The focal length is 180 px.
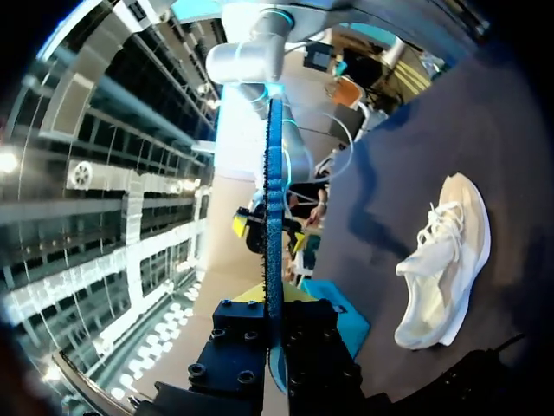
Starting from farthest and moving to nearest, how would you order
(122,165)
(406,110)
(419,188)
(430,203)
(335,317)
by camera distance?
(122,165) > (406,110) > (419,188) > (430,203) > (335,317)

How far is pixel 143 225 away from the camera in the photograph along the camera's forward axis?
4395mm

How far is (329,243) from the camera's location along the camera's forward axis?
89.7cm

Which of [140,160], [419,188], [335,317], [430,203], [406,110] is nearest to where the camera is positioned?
[335,317]

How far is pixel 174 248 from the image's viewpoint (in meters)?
5.834

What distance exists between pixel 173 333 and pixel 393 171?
6450 millimetres

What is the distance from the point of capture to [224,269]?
2.719 m

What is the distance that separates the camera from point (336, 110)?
1321 mm

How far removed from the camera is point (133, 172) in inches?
137.92

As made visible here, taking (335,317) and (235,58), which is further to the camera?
(235,58)

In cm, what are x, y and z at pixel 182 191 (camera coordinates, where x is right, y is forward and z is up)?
(-328.2, 584.2, 75.4)

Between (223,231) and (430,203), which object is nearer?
(430,203)

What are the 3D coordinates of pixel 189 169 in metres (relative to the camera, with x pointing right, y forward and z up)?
(-3.280, 6.294, 1.637)

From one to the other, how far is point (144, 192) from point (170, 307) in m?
3.927

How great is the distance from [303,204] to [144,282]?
220.26 inches

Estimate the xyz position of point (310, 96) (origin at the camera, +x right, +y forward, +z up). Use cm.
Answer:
(43.1, 190.9, 143.0)

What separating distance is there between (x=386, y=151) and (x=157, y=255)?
6.419 m

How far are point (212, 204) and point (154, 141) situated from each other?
3.920 m

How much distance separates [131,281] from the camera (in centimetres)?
345.8

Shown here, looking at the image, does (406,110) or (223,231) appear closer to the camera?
(406,110)

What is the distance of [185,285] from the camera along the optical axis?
601.3 cm

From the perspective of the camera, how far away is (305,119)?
1999 millimetres

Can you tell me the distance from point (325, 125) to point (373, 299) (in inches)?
82.70
